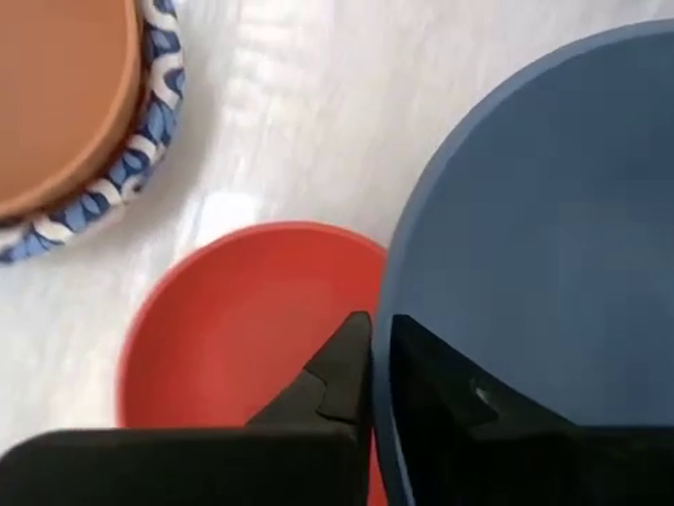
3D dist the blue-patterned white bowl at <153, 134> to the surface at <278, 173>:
0.08 m
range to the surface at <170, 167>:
0.26 m
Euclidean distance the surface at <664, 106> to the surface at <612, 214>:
0.03 m
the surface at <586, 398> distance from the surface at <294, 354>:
0.15 m
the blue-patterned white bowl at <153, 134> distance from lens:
0.20 m
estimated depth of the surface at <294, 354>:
0.24 m
